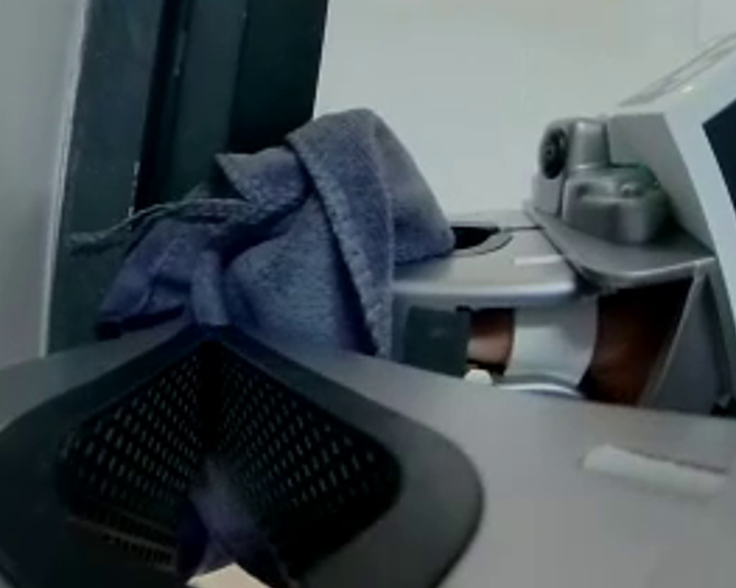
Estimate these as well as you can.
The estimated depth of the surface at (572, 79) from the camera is 31.4 cm.
